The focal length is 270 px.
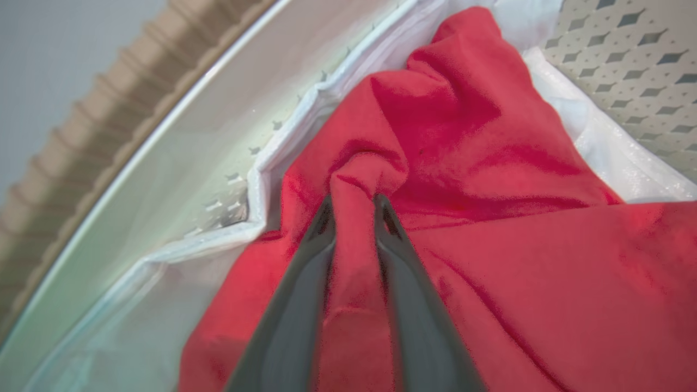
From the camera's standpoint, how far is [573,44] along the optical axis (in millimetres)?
134

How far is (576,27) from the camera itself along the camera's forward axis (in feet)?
0.41

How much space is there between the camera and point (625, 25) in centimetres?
11.1

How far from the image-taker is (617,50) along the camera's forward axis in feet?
0.40

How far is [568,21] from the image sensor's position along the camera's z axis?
0.13m

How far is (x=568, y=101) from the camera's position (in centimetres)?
14.9

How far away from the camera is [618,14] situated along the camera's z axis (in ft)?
0.36

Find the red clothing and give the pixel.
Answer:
[463,136]

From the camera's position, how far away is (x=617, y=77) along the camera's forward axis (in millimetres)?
129
